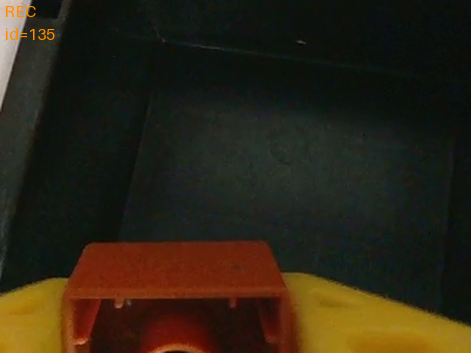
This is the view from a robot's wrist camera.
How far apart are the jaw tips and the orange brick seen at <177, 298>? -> 1.3 centimeters
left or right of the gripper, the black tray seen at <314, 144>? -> Right
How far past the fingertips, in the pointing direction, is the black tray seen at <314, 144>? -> 7.9 centimeters
